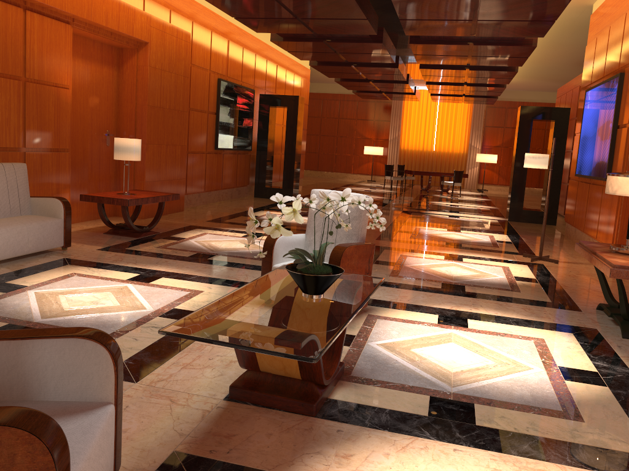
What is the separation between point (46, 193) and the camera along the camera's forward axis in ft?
22.1

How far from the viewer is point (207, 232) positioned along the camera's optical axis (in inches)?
308

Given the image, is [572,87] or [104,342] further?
[572,87]

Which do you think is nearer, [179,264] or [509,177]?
[179,264]

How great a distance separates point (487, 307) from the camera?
488 cm

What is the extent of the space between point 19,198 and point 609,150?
7356mm

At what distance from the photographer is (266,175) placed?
13.2 meters

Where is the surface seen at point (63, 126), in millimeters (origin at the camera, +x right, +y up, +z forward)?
(-3178, 1105, 6895)

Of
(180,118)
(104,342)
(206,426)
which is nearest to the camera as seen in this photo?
(104,342)

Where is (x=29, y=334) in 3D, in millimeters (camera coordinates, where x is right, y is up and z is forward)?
(-1024, -434, 1954)

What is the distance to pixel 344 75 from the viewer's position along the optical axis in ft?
47.6

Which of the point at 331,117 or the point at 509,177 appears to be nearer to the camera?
the point at 509,177

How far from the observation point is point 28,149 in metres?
6.39

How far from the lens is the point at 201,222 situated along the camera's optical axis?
8756 millimetres

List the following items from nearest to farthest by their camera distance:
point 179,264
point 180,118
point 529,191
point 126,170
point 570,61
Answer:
point 179,264 → point 126,170 → point 180,118 → point 570,61 → point 529,191

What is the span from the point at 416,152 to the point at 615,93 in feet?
53.0

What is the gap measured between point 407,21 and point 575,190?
4.22m

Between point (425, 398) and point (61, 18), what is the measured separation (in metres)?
6.28

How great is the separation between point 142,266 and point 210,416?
3200 millimetres

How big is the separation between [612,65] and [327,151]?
17107 mm

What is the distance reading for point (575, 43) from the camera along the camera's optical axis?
12888 mm

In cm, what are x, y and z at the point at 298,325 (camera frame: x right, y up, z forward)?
(-8, -52, 254)

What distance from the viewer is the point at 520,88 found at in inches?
851
